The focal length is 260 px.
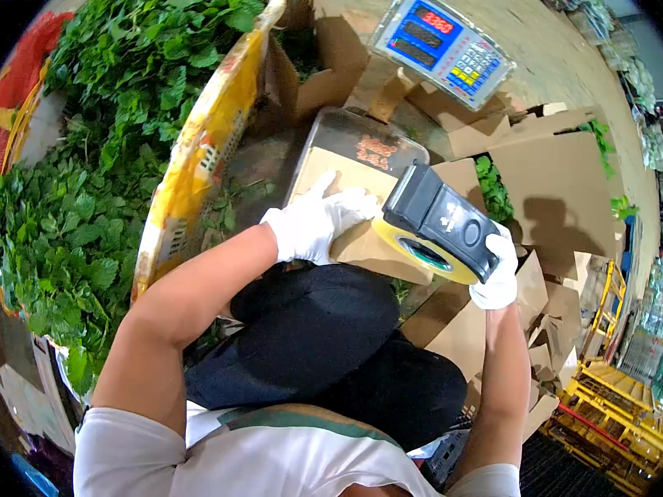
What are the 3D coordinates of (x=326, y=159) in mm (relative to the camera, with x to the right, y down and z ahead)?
(-8, -130, 354)

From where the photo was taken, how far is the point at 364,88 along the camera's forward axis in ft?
1.976

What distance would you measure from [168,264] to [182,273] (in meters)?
0.171

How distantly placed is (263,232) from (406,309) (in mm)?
545

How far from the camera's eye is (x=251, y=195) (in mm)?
582

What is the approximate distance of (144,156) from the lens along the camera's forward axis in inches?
12.71

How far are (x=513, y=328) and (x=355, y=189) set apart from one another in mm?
298

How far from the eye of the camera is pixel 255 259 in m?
0.278

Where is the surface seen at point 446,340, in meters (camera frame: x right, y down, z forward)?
(0.303, 0.243, 0.590)

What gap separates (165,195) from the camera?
23.4 centimetres

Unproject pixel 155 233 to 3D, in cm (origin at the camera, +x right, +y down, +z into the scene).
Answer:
(-20.1, -1.8, 23.8)

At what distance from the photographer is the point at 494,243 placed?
9.08 inches

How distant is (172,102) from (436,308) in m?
0.742

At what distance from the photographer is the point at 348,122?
52.8 cm

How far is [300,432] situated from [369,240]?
11.01 inches

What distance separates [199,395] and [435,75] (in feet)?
2.117

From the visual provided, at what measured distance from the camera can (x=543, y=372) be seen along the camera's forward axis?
0.612 m

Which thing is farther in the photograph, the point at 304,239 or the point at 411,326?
the point at 411,326

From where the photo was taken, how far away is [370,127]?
0.536 metres
